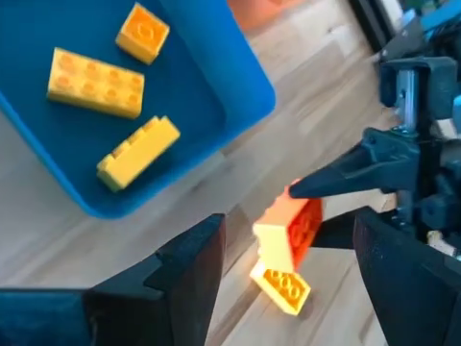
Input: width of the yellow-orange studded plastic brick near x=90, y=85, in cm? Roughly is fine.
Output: ~4 centimeters.
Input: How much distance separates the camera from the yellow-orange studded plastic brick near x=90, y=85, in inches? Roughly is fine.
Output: ~9 inches.
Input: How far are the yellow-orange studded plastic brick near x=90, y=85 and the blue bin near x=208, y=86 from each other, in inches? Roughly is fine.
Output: ~5 inches.
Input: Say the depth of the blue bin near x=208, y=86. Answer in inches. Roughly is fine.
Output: ~13 inches.
